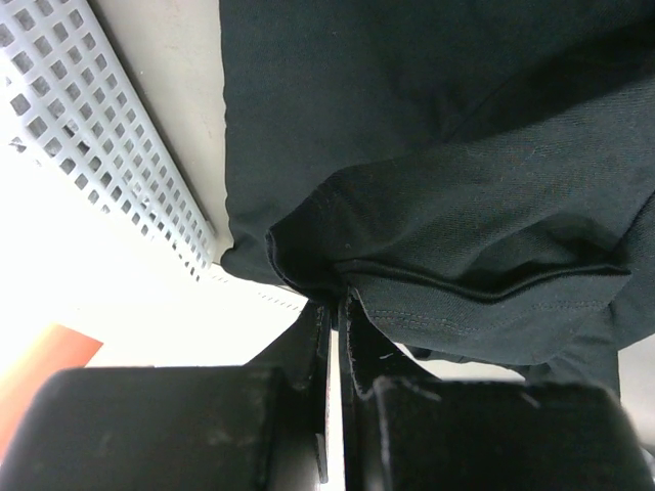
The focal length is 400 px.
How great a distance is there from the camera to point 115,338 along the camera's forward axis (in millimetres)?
344

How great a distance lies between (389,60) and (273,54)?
0.051m

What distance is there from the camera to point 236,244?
0.302 m

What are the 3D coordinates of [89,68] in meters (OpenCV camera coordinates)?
(-0.119, -0.087, 0.193)

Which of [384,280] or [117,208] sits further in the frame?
[117,208]

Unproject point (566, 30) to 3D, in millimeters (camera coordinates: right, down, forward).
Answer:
(79, -73, 133)

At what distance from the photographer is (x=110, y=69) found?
20.7cm

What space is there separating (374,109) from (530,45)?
6.8 centimetres

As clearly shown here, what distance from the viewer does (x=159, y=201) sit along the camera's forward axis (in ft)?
0.835

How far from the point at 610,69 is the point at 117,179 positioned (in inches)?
8.95

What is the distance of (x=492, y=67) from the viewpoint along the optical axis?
0.496 ft

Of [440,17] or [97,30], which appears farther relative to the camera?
[97,30]

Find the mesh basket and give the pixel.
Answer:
(102, 133)

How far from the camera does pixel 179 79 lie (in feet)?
0.707

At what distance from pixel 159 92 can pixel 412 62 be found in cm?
15.1

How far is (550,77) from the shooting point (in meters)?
0.142

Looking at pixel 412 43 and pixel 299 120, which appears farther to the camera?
pixel 299 120

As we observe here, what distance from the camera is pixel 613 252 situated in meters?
0.188
